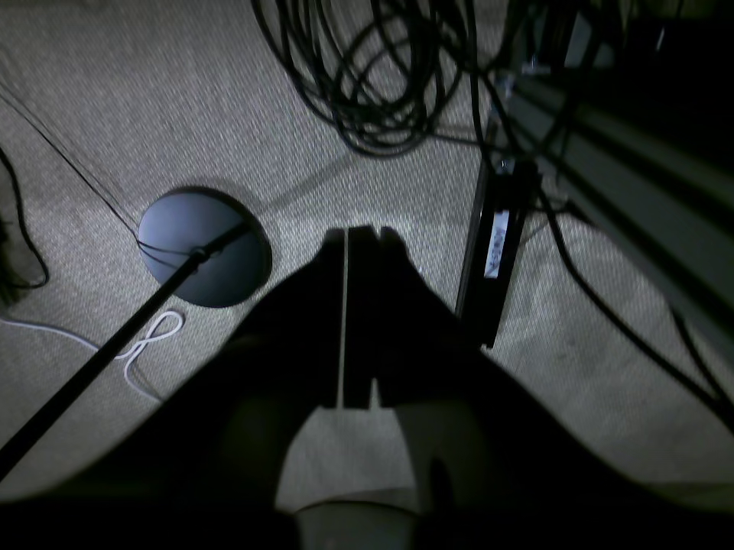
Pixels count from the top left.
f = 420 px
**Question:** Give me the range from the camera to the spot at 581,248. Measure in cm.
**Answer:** roughly 76.2 cm

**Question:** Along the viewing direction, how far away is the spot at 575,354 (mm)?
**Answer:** roughly 875 mm

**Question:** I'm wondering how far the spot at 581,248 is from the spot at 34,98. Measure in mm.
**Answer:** roughly 1022 mm

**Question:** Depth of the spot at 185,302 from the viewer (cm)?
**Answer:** roughly 91.1 cm

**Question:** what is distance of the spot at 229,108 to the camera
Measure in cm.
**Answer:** roughly 70.3 cm

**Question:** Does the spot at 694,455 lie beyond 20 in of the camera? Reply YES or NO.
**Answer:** YES

